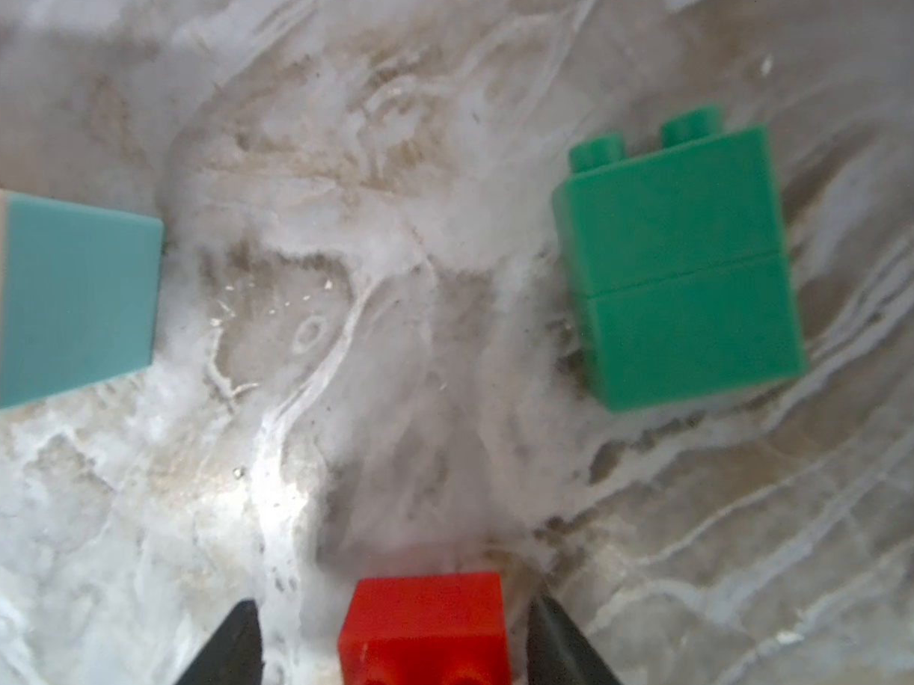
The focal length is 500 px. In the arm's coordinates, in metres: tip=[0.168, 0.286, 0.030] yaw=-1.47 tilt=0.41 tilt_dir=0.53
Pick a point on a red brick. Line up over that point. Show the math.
Red brick: at (425, 671)
Going straight down, the gripper lands at: (400, 628)
Error right in the picture ~ 0.004 m
Error up in the picture ~ -0.006 m
Picture right, in the arm's axes = (cos(yaw), sin(yaw)) = (cos(-1.47), sin(-1.47)) = (0.101, -0.995)
Picture up, in the arm's axes = (-sin(yaw), cos(yaw)) = (0.995, 0.101)
Move = error right * picture right + error up * picture up = 0.004 * (0.101, -0.995) + (-0.006) * (0.995, 0.101) = (-0.006, -0.005) m
Target = tip + move = (0.168, 0.286) + (-0.006, -0.005) = (0.162, 0.281) m
Distance to move = sqrt((-0.006)**2 + (-0.005)**2) = 0.008 m
Lined up before the move (within 0.02 m)? 0.008 < 0.02, so yes
